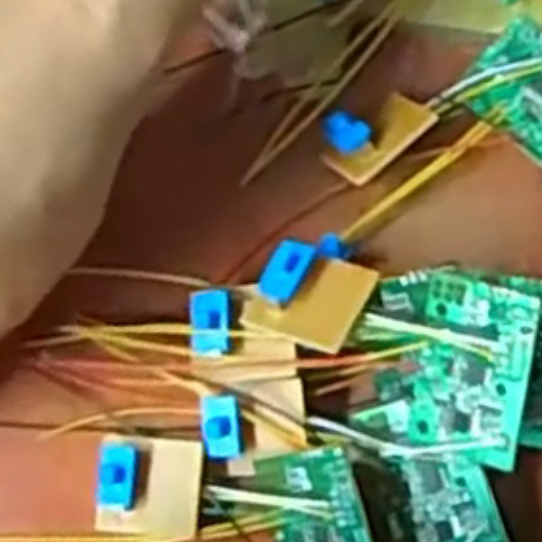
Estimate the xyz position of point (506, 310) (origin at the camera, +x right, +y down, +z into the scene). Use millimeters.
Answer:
(56, 9, 306)

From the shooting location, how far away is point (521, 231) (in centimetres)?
35.6

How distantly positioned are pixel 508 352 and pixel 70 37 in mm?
124

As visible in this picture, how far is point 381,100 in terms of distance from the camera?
36.4 cm

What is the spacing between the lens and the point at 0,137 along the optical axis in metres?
0.277

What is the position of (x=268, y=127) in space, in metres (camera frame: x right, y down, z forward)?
(-0.001, -0.040, 0.361)

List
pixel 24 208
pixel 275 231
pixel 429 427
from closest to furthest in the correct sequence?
pixel 24 208 < pixel 429 427 < pixel 275 231

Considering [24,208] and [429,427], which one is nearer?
[24,208]

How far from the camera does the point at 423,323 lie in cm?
31.8

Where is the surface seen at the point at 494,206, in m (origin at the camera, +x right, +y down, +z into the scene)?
(0.062, -0.018, 0.357)

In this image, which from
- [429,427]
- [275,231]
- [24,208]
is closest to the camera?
[24,208]

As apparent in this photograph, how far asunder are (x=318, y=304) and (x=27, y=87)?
91mm

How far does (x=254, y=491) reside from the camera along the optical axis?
0.334m

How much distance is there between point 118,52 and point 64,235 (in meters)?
0.043

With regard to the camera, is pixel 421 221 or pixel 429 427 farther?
pixel 421 221

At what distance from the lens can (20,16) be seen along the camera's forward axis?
0.930ft

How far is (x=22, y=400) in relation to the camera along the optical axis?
0.353m

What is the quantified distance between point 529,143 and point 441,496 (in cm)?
10.0

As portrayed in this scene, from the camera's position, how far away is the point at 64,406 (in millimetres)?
351

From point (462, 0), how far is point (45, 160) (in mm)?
147

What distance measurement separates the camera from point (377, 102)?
364mm

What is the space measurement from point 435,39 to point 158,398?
129 millimetres

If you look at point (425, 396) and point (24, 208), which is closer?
point (24, 208)
